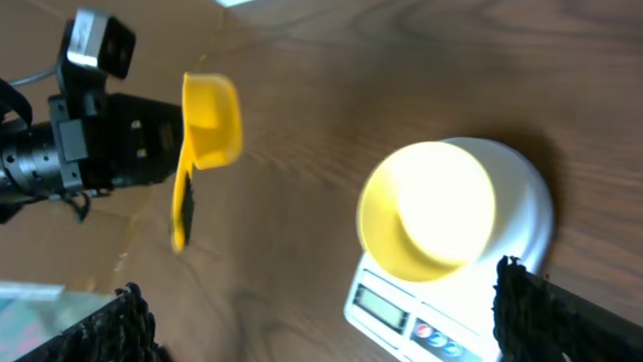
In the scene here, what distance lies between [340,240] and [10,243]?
75.8cm

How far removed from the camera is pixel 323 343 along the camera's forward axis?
41.9 centimetres

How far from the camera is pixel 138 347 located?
8.9 cm

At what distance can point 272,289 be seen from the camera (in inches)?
19.70

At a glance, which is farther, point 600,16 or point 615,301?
point 600,16

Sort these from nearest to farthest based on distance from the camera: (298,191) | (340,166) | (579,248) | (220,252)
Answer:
(579,248)
(340,166)
(298,191)
(220,252)

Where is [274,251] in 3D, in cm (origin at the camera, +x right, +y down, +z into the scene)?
(-7.0, 10.2, 52.2)

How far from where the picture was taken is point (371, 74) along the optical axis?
0.499 meters

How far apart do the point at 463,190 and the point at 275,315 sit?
1.009ft

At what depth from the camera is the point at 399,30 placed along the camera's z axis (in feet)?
1.596

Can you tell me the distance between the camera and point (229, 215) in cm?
62.7

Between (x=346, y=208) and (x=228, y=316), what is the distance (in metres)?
0.263

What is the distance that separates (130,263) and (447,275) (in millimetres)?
818

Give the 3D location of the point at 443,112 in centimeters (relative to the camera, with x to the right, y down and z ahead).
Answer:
(13.7, -7.7, 40.5)

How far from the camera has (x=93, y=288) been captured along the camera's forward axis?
88.2 cm

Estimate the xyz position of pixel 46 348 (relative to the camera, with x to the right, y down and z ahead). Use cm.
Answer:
(-5.2, 3.2, 6.5)

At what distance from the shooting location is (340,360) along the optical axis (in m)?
0.398

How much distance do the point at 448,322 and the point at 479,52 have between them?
0.932ft

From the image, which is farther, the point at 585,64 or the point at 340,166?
the point at 340,166

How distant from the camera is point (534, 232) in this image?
28.2 centimetres

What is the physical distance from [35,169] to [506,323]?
0.292 m

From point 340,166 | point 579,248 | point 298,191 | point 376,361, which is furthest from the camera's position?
point 298,191

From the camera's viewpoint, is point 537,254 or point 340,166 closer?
point 537,254
